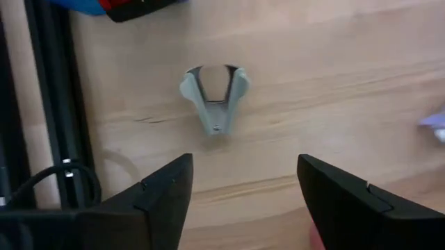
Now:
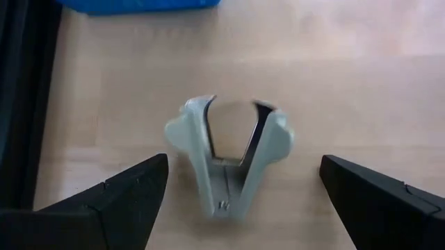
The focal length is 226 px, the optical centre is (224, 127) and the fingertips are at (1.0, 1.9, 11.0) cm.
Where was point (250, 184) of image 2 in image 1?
[230, 113]
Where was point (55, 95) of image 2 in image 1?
[85, 80]
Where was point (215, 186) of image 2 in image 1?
[211, 117]
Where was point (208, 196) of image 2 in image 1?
[208, 124]
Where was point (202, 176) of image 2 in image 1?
[202, 113]
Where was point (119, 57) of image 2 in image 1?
[126, 46]
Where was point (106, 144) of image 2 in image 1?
[132, 107]
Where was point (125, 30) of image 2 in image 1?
[125, 25]
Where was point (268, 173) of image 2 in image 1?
[239, 105]
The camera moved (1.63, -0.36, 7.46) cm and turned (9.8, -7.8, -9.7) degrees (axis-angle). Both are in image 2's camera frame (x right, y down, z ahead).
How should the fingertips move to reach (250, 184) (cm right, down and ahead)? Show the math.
Same point in image 1: (230, 113)
Lens distortion: small
Corrected for the turn = (230, 113) rotated by (-9.8, 7.8, 9.7) degrees = (260, 156)
Shift in y = 156 - 184 = -28 px
Pixels from centre = 156 - 127 = 29 px
Depth = (focal length * move down - pixels from centre * move ahead) / shift = (226 * (-0.36) - 29 * 7.46) / (-28) = (-81.36 - 216.34) / (-28) = -297.7 / (-28) = 10.6 cm
Right of the camera = (x - centre x) * depth / focal length = (250 - 224) * 10.6 / 226 = 1.2 cm
Down from the camera = (y - centre y) * depth / focal length = (184 - 127) * 10.6 / 226 = 2.7 cm
From the fingertips = (right, down, depth) - fingertips = (1.2, 2.7, 10.6) - (1.0, 1.9, 11.0) = (0.2, 0.8, -0.4) cm
If I closed now, would that point be between the fingertips? yes
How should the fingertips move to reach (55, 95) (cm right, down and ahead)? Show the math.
Same point in image 1: (85, 80)
Lens distortion: small
Corrected for the turn = (85, 80) rotated by (-9.8, 7.8, 9.7) degrees = (133, 103)
Shift in x = 133 - 55 = 78 px
Pixels from centre = 133 - 224 = -91 px
Depth = (focal length * move right - pixels from centre * move ahead) / shift = (226 * 1.63 - (-91) * 7.46) / 78 = (368.38 - (-678.86)) / 78 = 1047.24 / 78 = 13.4 cm
Right of the camera = (x - centre x) * depth / focal length = (55 - 224) * 13.4 / 226 = -10.0 cm
Down from the camera = (y - centre y) * depth / focal length = (95 - 127) * 13.4 / 226 = -1.9 cm
From the fingertips = (right, down, depth) - fingertips = (-10.0, -1.9, 13.4) - (1.0, 1.9, 11.0) = (-11.0, -3.8, 2.4) cm
If I closed now, would that point be between the fingertips? no
